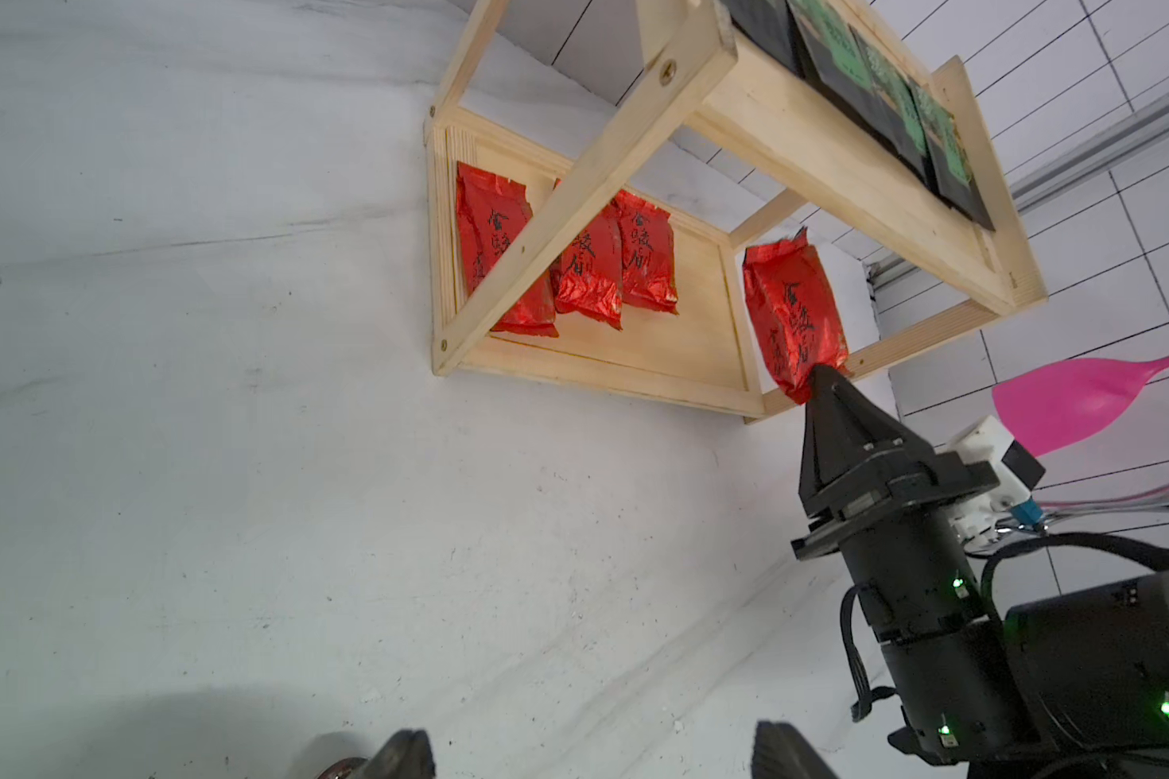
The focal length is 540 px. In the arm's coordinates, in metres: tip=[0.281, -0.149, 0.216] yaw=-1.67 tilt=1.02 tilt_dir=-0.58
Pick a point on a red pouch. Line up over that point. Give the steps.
Red pouch: pixel (793, 320)
Spot straight below the gripper: (313, 705)
Offset right in the image ~ 0.196 m
Offset up in the image ~ 0.189 m
Image right, in the arm's axes = (cos(yaw), sin(yaw)) = (cos(-1.67), sin(-1.67)) = (-0.099, -0.995)
Image up, in the arm's axes = (-sin(yaw), cos(yaw)) = (0.995, -0.099)
Move = offset right * image right + offset up * image up = 0.196 * (-0.099, -0.995) + 0.189 * (0.995, -0.099) = (0.169, -0.214) m
Target = tip + move = (0.281, -0.149) + (0.169, -0.214) = (0.450, -0.363) m
Length of the move = sqrt(0.169**2 + (-0.214)**2) = 0.273 m
Lined up before moving (within 0.02 m)? 0.273 >= 0.02, so no
